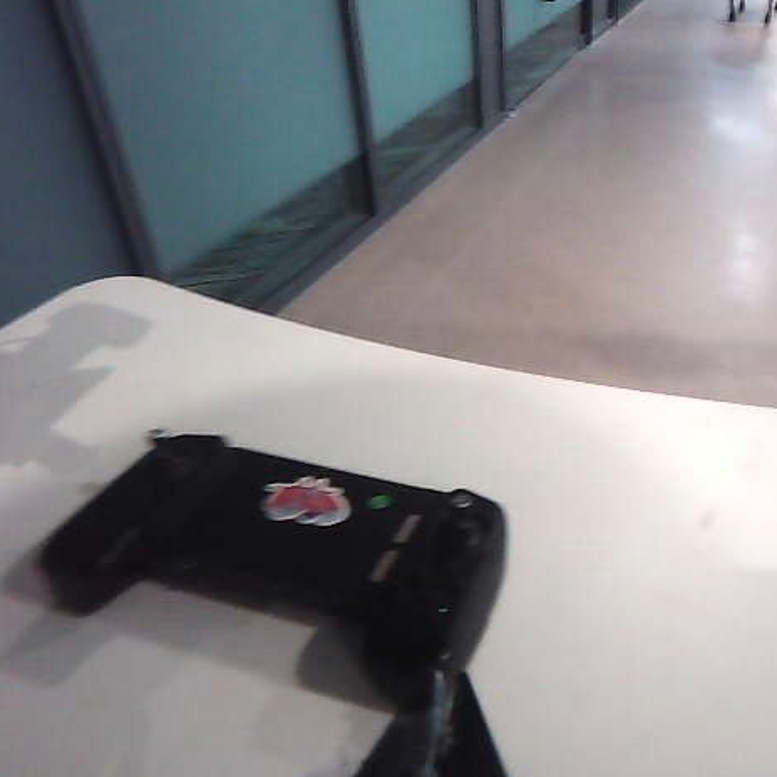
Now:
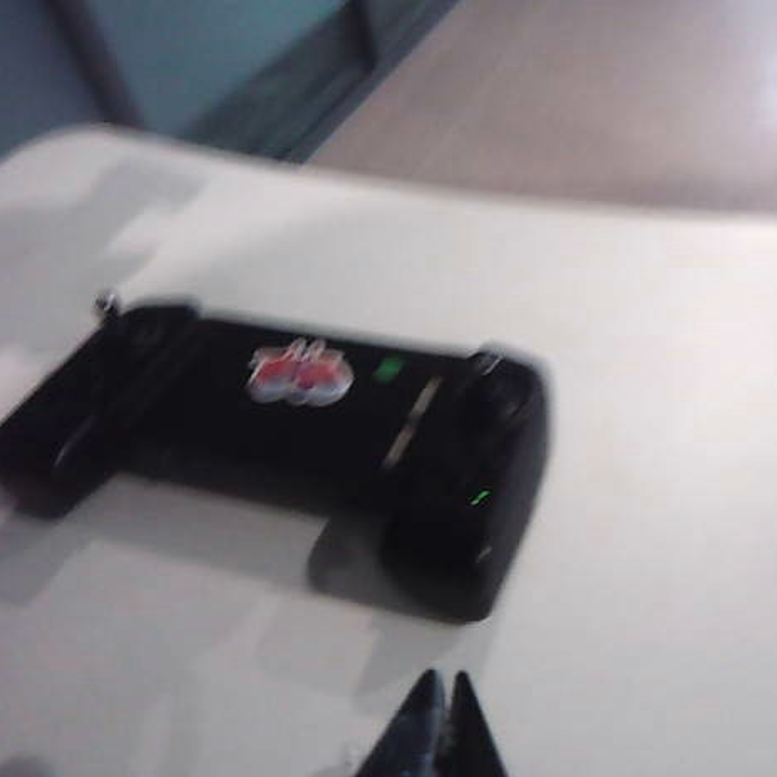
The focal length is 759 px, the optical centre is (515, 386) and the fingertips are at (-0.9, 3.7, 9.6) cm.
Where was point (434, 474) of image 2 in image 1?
[410, 588]
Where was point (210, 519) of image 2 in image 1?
[218, 621]
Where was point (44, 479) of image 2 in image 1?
[88, 580]
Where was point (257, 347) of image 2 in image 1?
[273, 481]
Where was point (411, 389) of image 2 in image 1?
[396, 520]
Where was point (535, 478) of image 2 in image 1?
[490, 597]
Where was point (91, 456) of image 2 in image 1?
[125, 563]
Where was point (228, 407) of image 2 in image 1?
[247, 526]
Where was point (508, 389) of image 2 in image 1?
[476, 522]
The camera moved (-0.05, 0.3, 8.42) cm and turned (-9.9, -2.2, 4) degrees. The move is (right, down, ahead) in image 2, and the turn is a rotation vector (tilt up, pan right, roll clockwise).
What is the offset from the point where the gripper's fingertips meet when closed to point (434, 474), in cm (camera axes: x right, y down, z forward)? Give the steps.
Match in image 1: (410, 588)
Lens distortion: small
With the camera's turn undone = (410, 588) rotated by (9.9, 2.2, -4) degrees = (452, 458)
Shift in x = 452 − 434 = 18 px
Pixels from centre = 452 − 515 = -63 px
Depth = (focal length × move right − pixels from centre × move ahead) / shift = (759 × (-0.05) − (-63) × 8.42) / 18 = (-37.95 − (-530.46)) / 18 = 492.51 / 18 = 27.4 cm
Right of the camera = (x − centre x) × depth / focal length = (434 − 515) × 27.4 / 759 = -2.9 cm
Down from the camera = (y − centre y) × depth / focal length = (474 − 386) × 27.4 / 759 = 3.2 cm
From the fingertips = (right, down, depth) − fingertips = (-2.9, 3.2, 27.4) − (-0.9, 3.7, 9.6) = (-2.0, -0.5, 17.8) cm
Would the fingertips close on that exact spot? no
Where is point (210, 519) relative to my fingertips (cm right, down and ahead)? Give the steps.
Match in image 1: (218, 621)
Lens distortion: small
With the camera's turn undone = (218, 621) rotated by (9.9, 2.2, -4) degrees = (274, 499)
Shift in x = 274 − 210 = 64 px
Pixels from centre = 274 − 515 = -241 px
Depth = (focal length × move right − pixels from centre × move ahead) / shift = (759 × (-0.05) − (-241) × 8.42) / 64 = (-37.95 − (-2029.22)) / 64 = 1991.27 / 64 = 31.1 cm
Right of the camera = (x − centre x) × depth / focal length = (210 − 515) × 31.1 / 759 = -12.5 cm
Down from the camera = (y − centre y) × depth / focal length = (519 − 386) × 31.1 / 759 = 5.4 cm
From the fingertips = (right, down, depth) − fingertips = (-12.5, 5.4, 31.1) − (-0.9, 3.7, 9.6) = (-11.6, 1.7, 21.5) cm
Would the fingertips close on that exact spot? no
